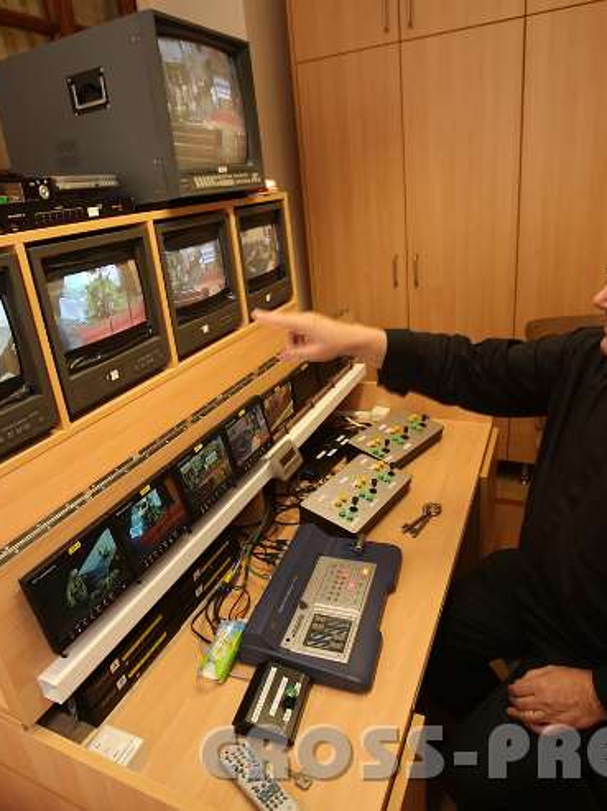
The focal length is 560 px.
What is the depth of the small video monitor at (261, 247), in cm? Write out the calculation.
Opposite edges: (257, 204), (273, 309)
Physical size ≈ 33.3 cm
Size in the image = sqrt((273 - 257)^2 + (309 - 204)^2) = 106 px
Distance = focal length * physical size / size in the image = 560 * 33.3 / 106 = 175.9 cm
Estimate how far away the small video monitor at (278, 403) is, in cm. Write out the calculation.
Opposite edges: (276, 384), (283, 431)
Physical size ≈ 14.1 cm
Size in the image = sqrt((283 - 276)^2 + (431 - 384)^2) = 48 px
Distance = focal length * physical size / size in the image = 560 * 14.1 / 48 = 164.5 cm
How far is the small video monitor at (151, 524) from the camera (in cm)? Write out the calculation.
Opposite edges: (167, 472), (135, 577)
Physical size ≈ 22.6 cm
Size in the image = sqrt((167 - 135)^2 + (577 - 472)^2) = 110 px
Distance = focal length * physical size / size in the image = 560 * 22.6 / 110 = 115.1 cm
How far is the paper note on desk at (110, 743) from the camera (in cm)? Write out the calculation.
Opposite edges: (89, 734), (137, 754)
Physical size ≈ 9.4 cm
Size in the image = sqrt((137 - 89)^2 + (754 - 734)^2) = 52 px
Distance = focal length * physical size / size in the image = 560 * 9.4 / 52 = 101.2 cm
